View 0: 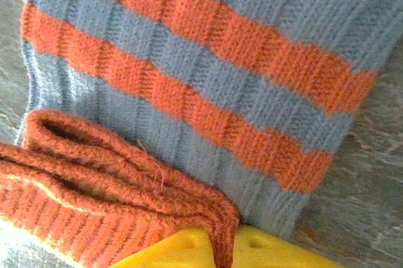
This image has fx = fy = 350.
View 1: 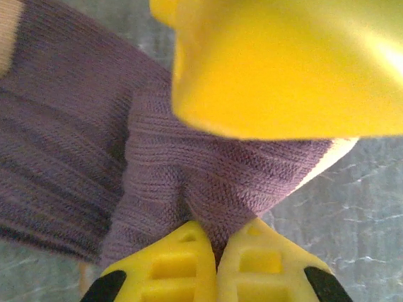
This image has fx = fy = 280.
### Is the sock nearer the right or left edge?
left

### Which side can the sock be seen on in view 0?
left

